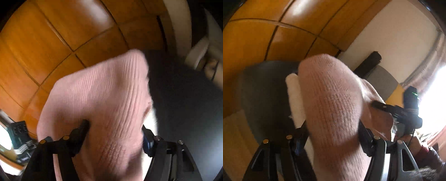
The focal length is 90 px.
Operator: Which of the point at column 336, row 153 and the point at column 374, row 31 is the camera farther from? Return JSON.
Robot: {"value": "point at column 374, row 31"}
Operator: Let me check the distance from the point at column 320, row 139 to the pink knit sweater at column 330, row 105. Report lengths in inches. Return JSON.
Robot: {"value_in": 1.6}
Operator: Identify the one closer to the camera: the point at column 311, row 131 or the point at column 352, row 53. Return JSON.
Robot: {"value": "point at column 311, row 131"}
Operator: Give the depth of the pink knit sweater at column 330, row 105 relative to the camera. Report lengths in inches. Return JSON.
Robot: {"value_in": 3.8}
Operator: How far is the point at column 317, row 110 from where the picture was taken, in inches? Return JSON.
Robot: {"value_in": 3.8}
